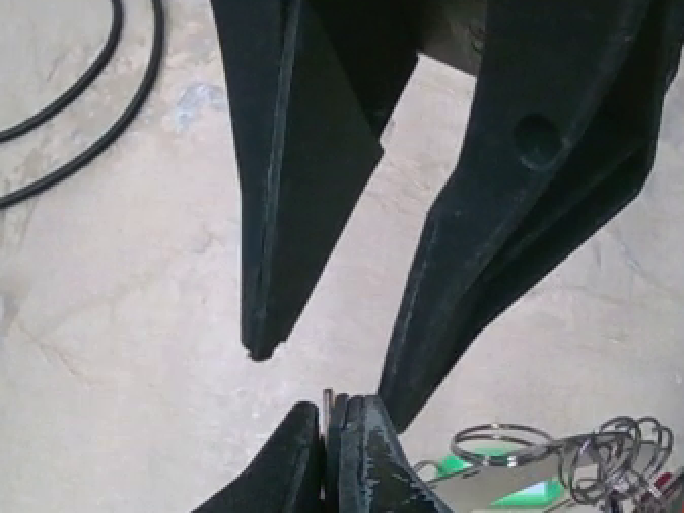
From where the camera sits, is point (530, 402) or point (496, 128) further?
point (530, 402)

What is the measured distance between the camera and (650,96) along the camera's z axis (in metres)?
0.150

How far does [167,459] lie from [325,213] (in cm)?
21.6

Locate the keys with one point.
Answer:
(620, 475)

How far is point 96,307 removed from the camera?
0.416 m

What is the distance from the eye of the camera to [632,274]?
357mm

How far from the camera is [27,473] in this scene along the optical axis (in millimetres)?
384

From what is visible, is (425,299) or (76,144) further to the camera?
(76,144)

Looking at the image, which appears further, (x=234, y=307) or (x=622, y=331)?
(x=234, y=307)

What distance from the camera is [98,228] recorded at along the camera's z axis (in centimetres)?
43.8

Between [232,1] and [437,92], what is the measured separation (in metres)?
0.285

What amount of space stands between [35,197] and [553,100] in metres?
0.382

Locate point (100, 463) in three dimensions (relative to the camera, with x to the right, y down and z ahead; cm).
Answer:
(-10.3, 8.9, 37.8)

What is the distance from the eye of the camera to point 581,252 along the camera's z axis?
14.44 inches

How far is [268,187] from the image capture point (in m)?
0.168

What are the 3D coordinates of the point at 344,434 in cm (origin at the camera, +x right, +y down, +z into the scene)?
(0.0, 2.6, 12.7)

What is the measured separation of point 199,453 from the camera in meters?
0.368

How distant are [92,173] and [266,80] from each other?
321mm
